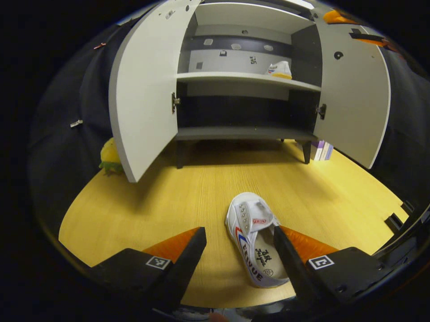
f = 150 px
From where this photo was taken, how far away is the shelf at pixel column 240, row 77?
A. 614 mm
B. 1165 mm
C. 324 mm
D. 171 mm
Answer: C. 324 mm
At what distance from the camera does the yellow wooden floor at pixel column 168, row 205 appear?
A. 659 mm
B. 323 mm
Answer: B. 323 mm
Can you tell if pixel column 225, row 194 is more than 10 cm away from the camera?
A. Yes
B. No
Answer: A. Yes
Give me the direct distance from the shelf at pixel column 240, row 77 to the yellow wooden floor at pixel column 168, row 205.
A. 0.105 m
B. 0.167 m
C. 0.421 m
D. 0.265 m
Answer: C. 0.421 m
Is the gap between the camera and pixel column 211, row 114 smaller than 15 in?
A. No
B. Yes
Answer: A. No
